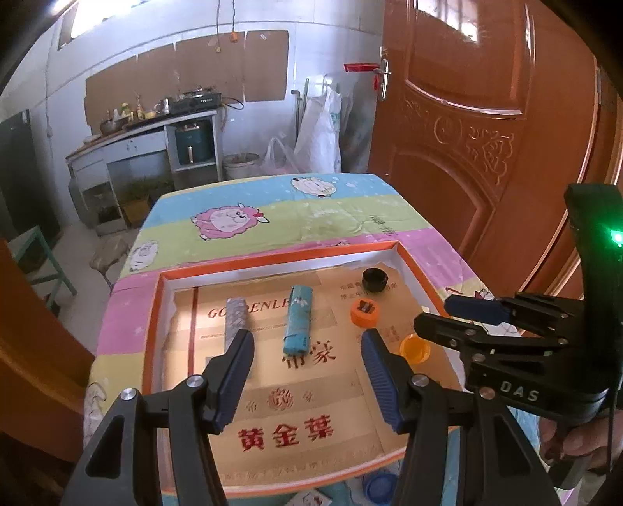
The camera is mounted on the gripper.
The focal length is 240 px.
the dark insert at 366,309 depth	0.232 m
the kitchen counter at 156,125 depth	1.016 m
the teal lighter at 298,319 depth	0.223 m
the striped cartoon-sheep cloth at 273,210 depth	0.398 m
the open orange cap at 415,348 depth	0.205 m
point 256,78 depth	1.368 m
